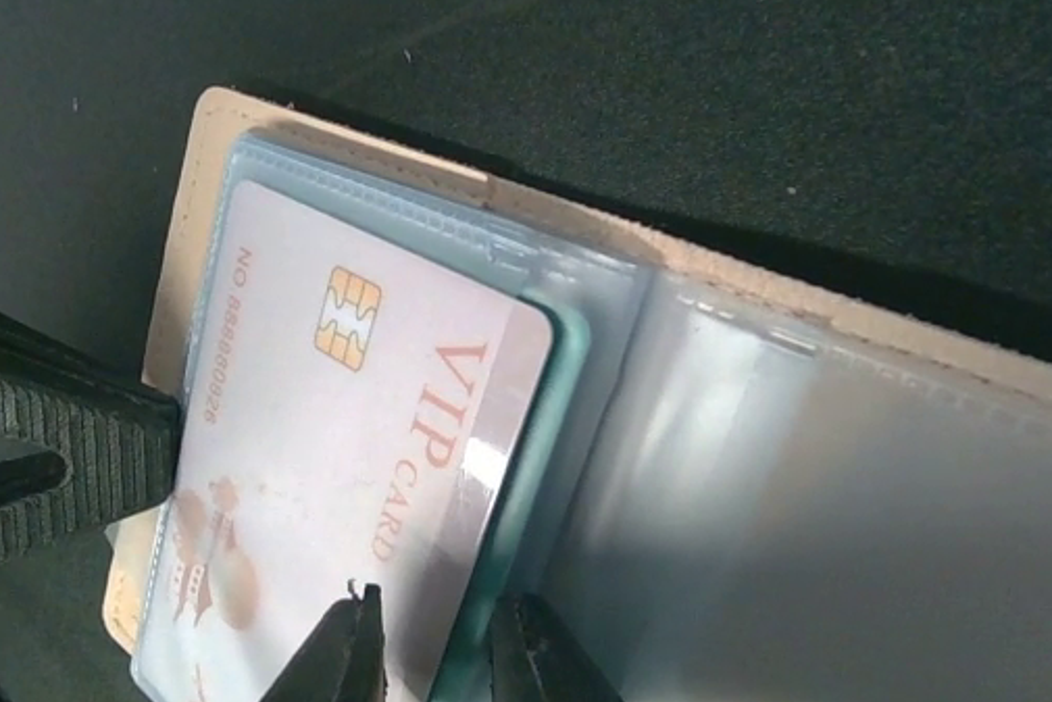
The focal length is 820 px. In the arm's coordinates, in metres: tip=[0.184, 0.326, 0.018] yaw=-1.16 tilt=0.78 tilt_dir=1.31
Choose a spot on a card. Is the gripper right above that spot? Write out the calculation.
Card: at (365, 380)
Where the gripper would land: (438, 640)
Error right in the picture ≈ -0.009 m
Error up in the picture ≈ 0.030 m
Picture right, in the arm's axes = (cos(yaw), sin(yaw)) = (cos(-1.16), sin(-1.16)) = (0.399, -0.917)
Picture up, in the arm's axes = (-sin(yaw), cos(yaw)) = (0.917, 0.399)
Move = error right × picture right + error up × picture up = -0.009 × (0.399, -0.917) + 0.030 × (0.917, 0.399) = (0.024, 0.020) m
Target = tip + move = (0.184, 0.326) + (0.024, 0.020) = (0.208, 0.346) m
Distance to move = √(0.024² + 0.020²) = 0.031 m
Lined up (within 0.02 m)? 0.031 ≥ 0.02, so no
